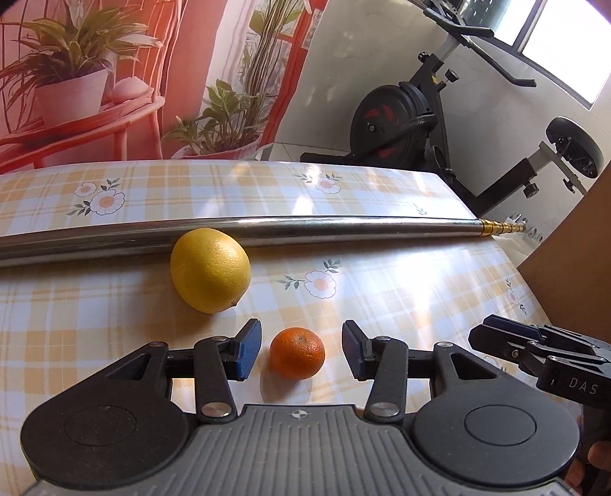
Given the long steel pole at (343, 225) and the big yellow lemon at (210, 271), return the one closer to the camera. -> The big yellow lemon, by the look of it.
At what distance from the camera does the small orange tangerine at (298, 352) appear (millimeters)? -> It's 180 millimeters away.
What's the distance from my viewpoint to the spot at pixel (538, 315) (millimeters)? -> It's 351 millimeters away.
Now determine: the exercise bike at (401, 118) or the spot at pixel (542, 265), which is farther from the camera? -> The exercise bike at (401, 118) is further away.
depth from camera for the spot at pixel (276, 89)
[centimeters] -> Estimated at 76.6 centimeters.
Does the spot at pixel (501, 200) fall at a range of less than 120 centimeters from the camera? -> yes
